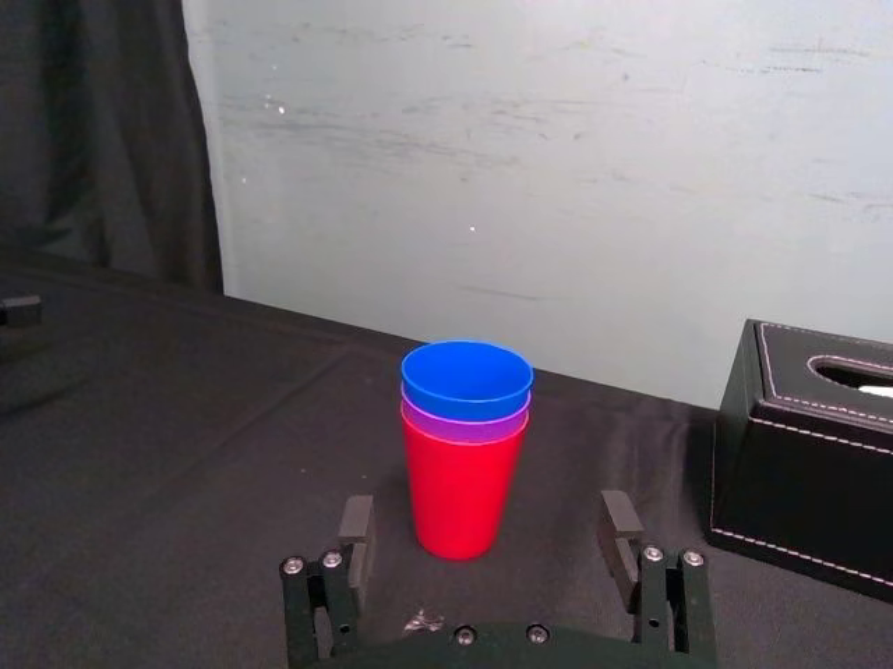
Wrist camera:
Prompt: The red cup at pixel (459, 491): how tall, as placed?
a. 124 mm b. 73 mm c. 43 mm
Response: b

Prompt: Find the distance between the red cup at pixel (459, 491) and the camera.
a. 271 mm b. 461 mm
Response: a

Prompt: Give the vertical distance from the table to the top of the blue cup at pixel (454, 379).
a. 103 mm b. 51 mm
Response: a

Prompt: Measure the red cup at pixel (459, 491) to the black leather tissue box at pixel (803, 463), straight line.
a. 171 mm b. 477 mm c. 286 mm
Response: a

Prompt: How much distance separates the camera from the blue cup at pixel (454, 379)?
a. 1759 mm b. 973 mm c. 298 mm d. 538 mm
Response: c

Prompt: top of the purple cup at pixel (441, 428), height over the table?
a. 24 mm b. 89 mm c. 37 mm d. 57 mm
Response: b

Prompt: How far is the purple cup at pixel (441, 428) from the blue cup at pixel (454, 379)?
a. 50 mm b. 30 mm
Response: a

